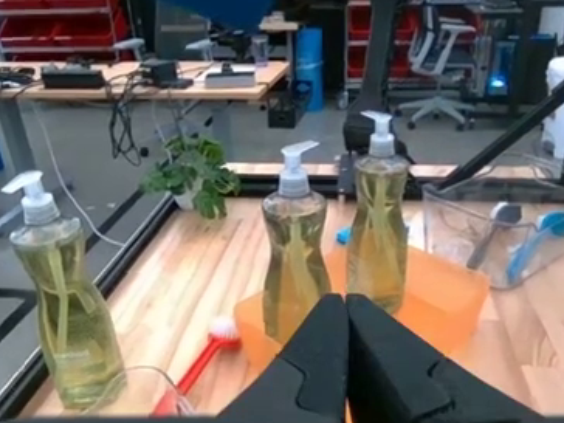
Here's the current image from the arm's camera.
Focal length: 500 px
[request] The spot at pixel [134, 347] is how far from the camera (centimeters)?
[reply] I'd estimate 60.0 centimeters.
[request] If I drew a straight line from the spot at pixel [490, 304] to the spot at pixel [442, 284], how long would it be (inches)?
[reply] Just about 2.9 inches.
